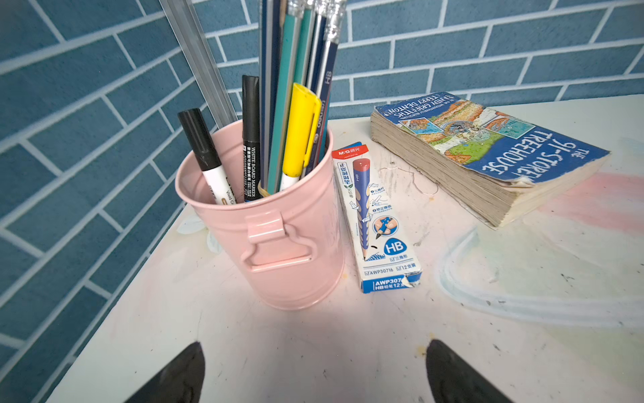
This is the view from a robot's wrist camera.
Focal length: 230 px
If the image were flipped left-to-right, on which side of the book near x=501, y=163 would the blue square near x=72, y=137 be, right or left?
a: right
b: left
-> a
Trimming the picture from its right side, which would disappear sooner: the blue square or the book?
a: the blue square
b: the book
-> b
